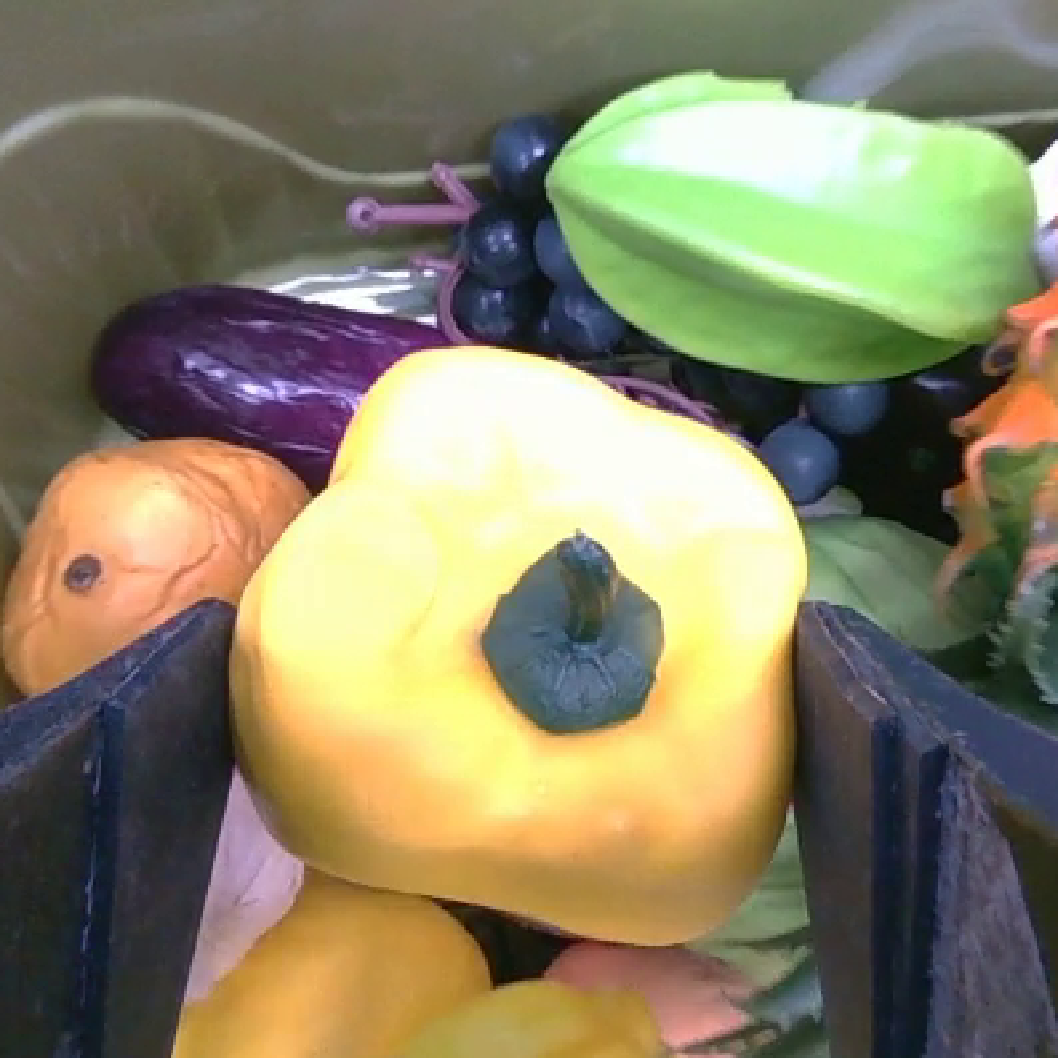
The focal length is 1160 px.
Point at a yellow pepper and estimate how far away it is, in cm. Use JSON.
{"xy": [513, 659], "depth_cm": 12.5}
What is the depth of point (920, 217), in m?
0.209
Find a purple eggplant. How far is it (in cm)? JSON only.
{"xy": [238, 366], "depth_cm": 23.8}
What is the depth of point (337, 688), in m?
0.122
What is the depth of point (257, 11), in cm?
18.9
